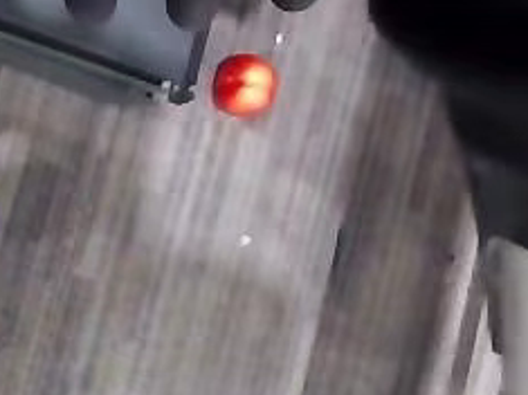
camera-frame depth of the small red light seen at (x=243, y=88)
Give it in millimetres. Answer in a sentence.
The depth of the small red light seen at (x=243, y=88) is 631 millimetres.

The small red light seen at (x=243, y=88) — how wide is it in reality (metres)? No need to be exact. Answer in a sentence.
To fit around the small red light seen at (x=243, y=88), the fingers should spread 0.06 metres.

